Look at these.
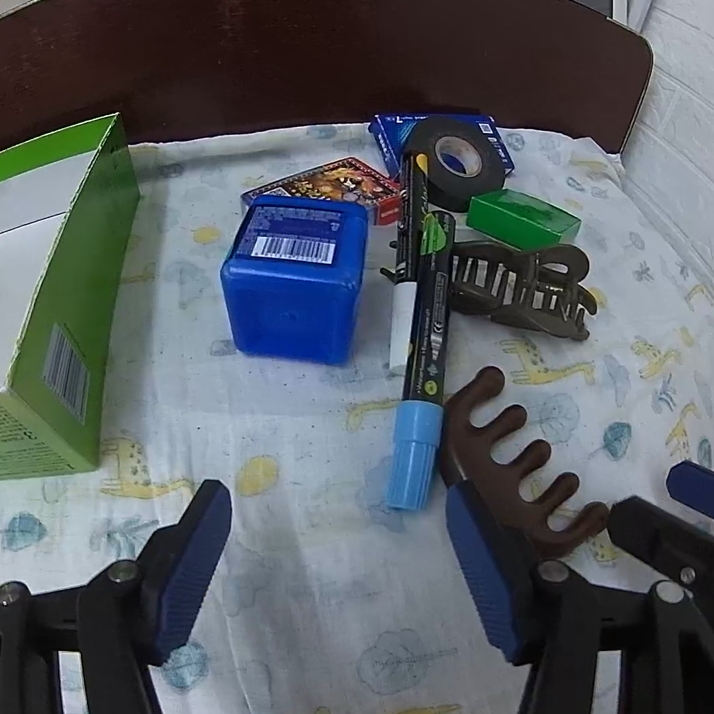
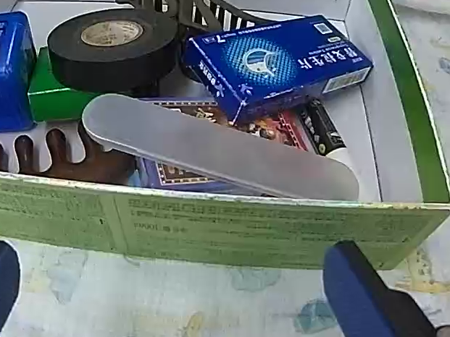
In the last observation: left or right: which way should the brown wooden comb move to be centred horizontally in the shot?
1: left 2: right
2
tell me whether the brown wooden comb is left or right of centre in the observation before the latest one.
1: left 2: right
2
